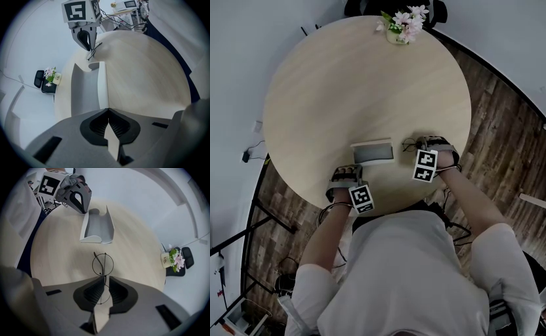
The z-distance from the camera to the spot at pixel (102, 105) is 12.2 cm.
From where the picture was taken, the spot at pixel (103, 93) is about 12.8 cm away.
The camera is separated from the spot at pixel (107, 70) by 14.8 cm.
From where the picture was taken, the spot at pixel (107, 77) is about 14.1 cm away.
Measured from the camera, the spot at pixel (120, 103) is 10.7 cm away.
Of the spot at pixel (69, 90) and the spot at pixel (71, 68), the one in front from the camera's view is the spot at pixel (69, 90).
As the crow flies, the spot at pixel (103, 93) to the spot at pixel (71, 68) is 35.2 cm.
